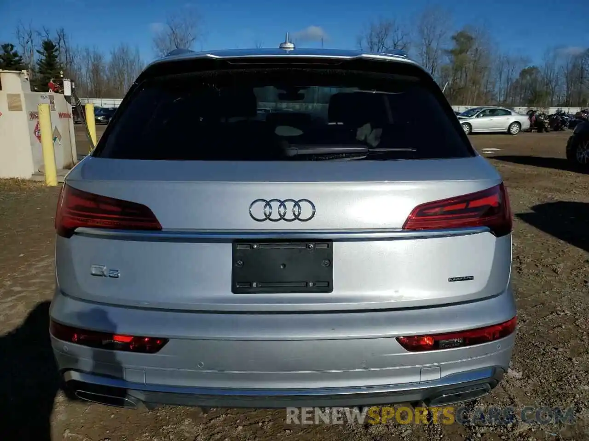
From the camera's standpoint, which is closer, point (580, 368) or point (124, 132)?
point (124, 132)

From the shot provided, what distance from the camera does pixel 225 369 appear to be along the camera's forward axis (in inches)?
71.6

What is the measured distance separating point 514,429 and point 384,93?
1.84m

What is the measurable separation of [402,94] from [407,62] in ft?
0.51

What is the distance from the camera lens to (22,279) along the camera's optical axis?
462 centimetres

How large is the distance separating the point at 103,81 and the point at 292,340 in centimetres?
8151

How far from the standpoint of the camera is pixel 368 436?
2.49 metres

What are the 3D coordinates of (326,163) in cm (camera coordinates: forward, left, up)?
(189, -12, 22)

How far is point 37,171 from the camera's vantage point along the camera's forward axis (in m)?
10.5

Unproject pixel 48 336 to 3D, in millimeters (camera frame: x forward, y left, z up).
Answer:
(3510, 1762, -832)

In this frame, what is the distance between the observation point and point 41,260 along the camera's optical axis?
518cm

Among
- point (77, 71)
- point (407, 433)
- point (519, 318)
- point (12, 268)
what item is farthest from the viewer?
point (77, 71)

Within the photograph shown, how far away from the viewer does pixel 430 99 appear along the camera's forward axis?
2297 millimetres

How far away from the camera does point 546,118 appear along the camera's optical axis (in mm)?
33031

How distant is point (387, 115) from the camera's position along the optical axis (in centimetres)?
219

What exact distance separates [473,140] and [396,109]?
958 inches

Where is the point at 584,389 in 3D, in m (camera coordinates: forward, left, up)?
(2.84, -1.68, -0.98)

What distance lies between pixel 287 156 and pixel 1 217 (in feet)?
22.3

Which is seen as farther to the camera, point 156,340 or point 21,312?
point 21,312

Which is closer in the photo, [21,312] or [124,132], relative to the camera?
[124,132]

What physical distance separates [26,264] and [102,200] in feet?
12.6

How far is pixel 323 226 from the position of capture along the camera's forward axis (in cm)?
179

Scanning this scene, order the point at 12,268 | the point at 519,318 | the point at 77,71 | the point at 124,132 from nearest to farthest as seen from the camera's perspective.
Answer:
1. the point at 124,132
2. the point at 519,318
3. the point at 12,268
4. the point at 77,71
